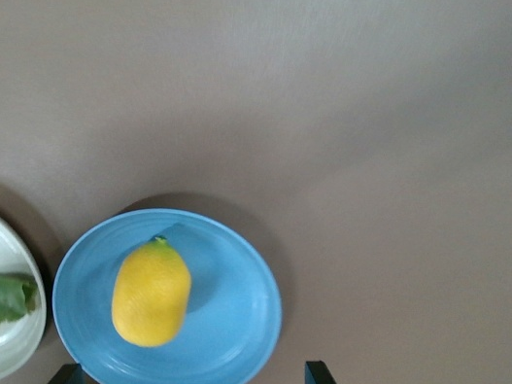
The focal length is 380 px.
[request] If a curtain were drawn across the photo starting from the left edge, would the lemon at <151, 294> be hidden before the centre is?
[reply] Yes
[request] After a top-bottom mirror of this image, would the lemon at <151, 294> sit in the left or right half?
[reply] Left
